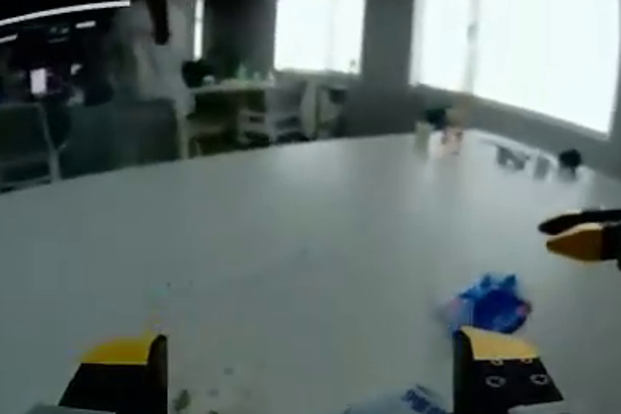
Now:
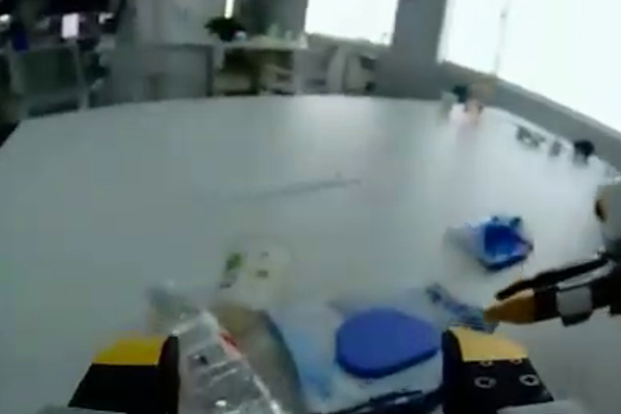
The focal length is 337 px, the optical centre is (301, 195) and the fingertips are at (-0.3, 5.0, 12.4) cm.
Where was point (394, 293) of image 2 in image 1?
[370, 404]
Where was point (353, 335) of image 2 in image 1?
out of view
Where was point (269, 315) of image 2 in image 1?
out of view
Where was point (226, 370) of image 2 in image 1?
out of view
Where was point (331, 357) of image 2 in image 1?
out of view
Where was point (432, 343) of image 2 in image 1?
out of view
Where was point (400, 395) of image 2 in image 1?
out of view
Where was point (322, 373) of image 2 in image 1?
out of view
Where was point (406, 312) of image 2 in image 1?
out of view
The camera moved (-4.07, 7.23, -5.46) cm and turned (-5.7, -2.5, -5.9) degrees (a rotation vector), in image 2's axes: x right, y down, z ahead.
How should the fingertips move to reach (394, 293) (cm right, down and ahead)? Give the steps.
Match in image 1: (370, 404)
Lens distortion: too large to triangulate
Depth ≈ 34.9 cm
Right of the camera ≈ 10.2 cm
Down from the camera ≈ 10.7 cm
From the fingertips = (right, down, depth) - fingertips = (10.2, 10.7, 34.9) - (-0.3, 5.0, 12.4) = (10.5, 5.7, 22.5) cm
Would the fingertips close on that exact spot? no
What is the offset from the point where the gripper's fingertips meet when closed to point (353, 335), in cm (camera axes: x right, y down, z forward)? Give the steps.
Match in image 1: out of view, so can't triangulate
Depth ≈ 26.5 cm
Right of the camera ≈ 4.4 cm
Down from the camera ≈ 11.8 cm
From the fingertips = (right, down, depth) - fingertips = (4.4, 11.8, 26.5) - (-0.3, 5.0, 12.4) = (4.7, 6.8, 14.1) cm
Would the fingertips close on that exact spot? no
